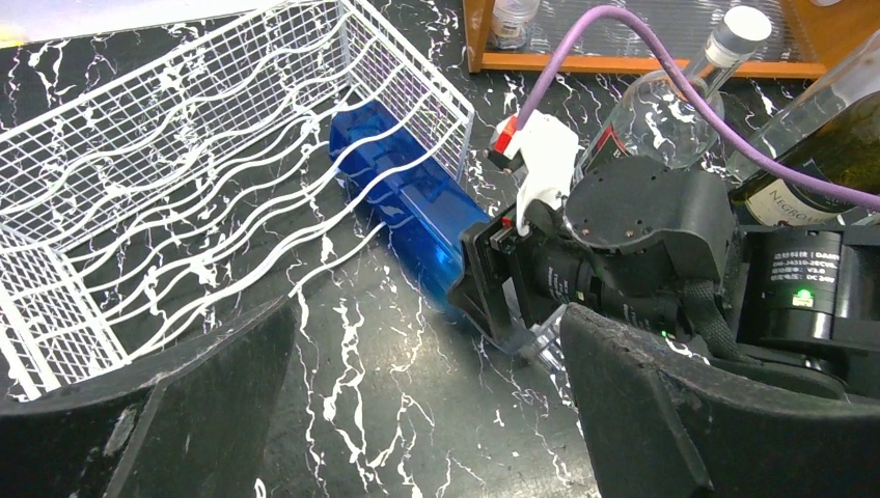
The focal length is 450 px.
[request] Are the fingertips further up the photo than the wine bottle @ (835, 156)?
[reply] No
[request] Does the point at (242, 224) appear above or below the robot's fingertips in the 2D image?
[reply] Above
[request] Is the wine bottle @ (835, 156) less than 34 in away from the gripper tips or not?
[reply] Yes
